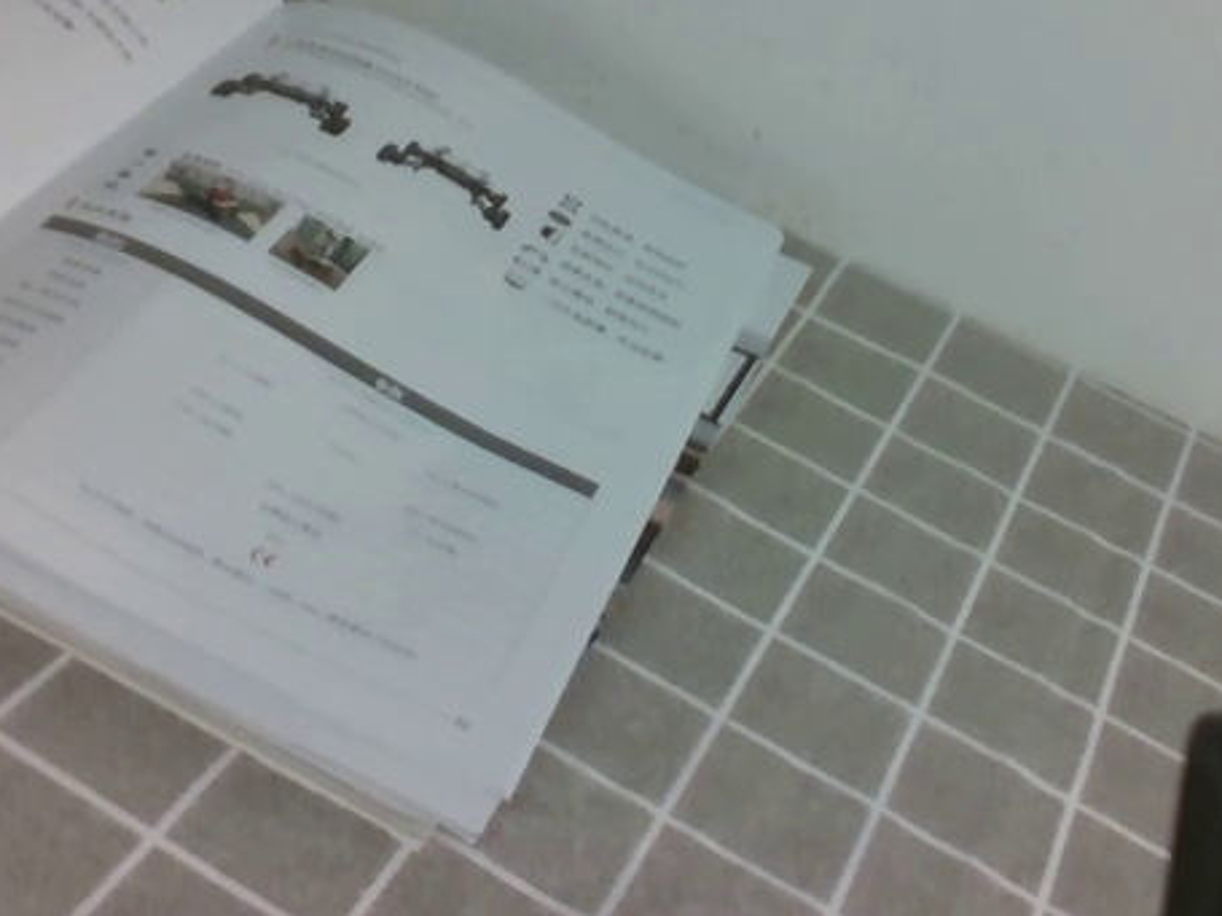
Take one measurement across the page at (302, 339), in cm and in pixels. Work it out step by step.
Real span ≈ 19.5 cm
Opposite edges: (54, 210), (645, 518)
Span in pixels = √((645 - 54)² + (518 - 210)²) = 666 px
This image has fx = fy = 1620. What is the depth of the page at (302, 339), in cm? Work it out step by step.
Distance = focal length · real span / span in pixels = 1620 · 19.5 / 666 = 47.4 cm
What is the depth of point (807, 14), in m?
0.57
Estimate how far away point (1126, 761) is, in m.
0.47
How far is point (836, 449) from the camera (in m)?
0.53
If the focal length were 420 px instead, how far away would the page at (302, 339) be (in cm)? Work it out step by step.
Distance = focal length · real span / span in pixels = 420 · 19.5 / 666 = 12.3 cm
